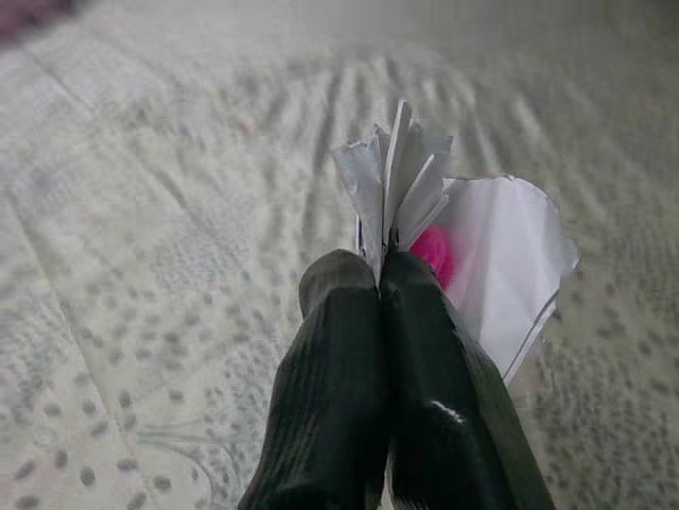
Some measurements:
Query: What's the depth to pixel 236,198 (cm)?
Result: roughly 32.8 centimeters
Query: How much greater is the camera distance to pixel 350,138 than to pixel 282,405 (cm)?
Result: roughly 33.7 centimeters
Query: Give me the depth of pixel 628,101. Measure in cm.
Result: roughly 46.7 centimeters
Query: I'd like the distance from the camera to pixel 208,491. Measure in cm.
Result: roughly 17.8 centimeters
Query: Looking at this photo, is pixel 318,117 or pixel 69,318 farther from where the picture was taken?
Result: pixel 318,117
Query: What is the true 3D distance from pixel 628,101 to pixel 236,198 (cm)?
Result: roughly 43.4 centimeters
